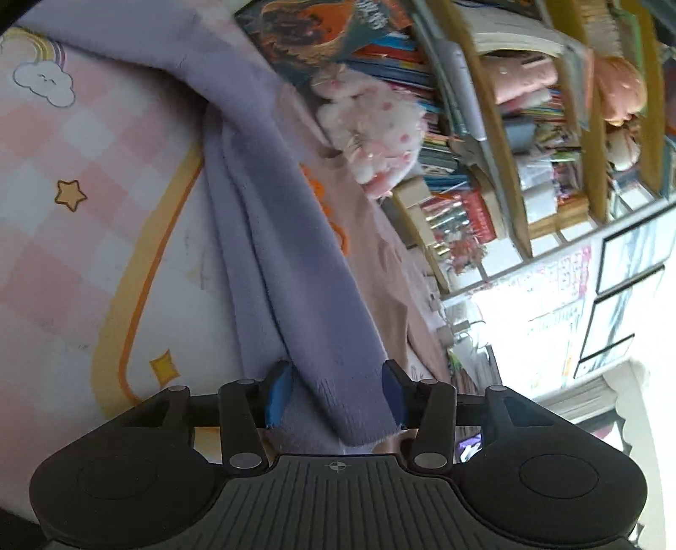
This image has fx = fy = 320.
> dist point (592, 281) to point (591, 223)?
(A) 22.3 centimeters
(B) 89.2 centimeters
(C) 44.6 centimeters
(B) 89.2 centimeters
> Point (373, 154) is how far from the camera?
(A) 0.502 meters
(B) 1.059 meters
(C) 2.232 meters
(A) 0.502 meters
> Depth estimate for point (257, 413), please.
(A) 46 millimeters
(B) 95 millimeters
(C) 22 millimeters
(B) 95 millimeters
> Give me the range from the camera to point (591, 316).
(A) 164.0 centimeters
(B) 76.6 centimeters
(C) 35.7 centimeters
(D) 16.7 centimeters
(A) 164.0 centimeters
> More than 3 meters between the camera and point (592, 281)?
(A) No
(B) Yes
(A) No
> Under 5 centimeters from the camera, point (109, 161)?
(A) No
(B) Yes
(A) No
